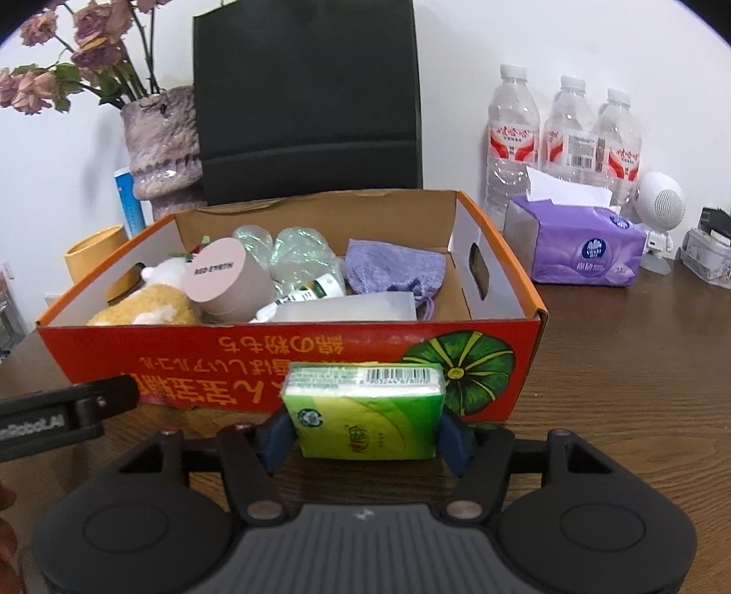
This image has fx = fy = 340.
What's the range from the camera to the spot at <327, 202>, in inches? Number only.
12.8

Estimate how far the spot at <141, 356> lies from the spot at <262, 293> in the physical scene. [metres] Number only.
0.100

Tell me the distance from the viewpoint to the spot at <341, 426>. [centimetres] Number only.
12.7

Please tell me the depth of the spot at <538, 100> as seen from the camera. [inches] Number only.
12.3

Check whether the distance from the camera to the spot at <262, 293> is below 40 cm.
Yes.

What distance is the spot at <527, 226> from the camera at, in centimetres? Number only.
28.8

